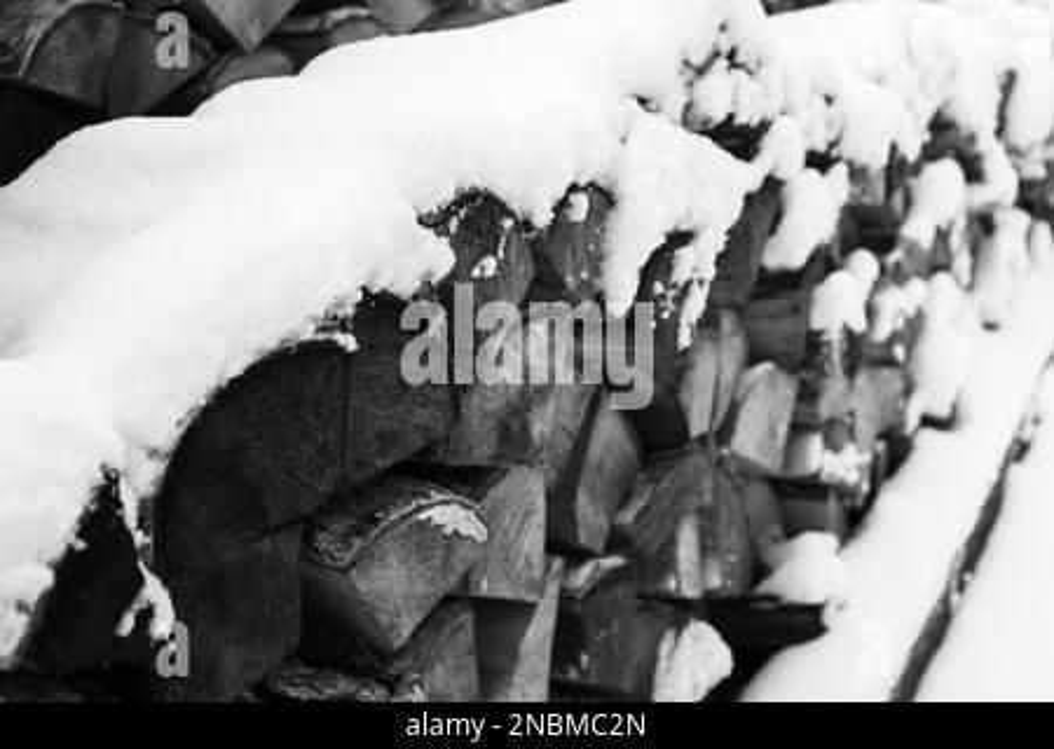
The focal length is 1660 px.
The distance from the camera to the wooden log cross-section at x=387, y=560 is 107.2 cm.
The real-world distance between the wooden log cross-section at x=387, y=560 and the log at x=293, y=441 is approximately 13.4 cm.
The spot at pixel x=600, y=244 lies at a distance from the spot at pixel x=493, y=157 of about 15.5 cm.
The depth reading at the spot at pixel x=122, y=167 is 110.4 cm.
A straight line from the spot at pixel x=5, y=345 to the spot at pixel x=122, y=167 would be 18.6 cm long.
